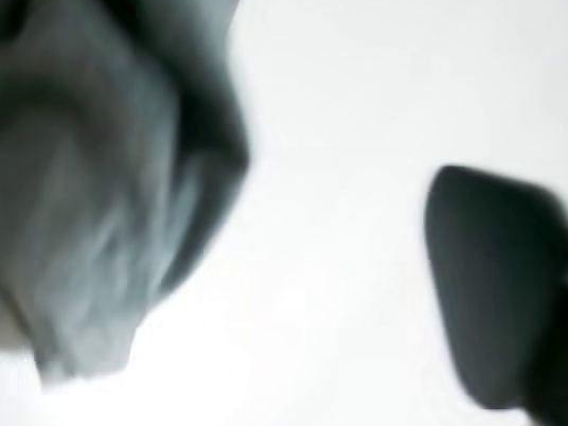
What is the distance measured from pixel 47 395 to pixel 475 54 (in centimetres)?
31.3

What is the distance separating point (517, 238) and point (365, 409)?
280 millimetres

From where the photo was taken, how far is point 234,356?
0.916ft

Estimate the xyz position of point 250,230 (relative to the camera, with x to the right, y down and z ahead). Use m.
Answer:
(-0.017, 0.009, 0.283)

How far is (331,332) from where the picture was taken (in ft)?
1.040

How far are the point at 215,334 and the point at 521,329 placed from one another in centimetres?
21.0

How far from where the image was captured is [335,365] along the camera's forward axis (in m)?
0.320

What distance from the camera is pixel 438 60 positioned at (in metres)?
0.359

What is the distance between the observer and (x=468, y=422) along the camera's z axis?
0.395 metres

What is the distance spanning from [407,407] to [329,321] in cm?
8.7

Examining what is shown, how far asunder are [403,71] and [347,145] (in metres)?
0.059

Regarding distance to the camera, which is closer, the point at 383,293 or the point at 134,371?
the point at 134,371

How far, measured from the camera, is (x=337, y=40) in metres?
0.310

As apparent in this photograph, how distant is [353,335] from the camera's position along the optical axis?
32.7 cm

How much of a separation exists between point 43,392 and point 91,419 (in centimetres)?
2.5

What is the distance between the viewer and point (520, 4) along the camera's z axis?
0.406 m

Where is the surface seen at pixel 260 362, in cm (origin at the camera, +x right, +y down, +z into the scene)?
(-1.3, 7.5, 28.9)

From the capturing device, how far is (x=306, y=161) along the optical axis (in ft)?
0.989

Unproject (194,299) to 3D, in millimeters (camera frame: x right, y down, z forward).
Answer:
(-42, 40, 264)
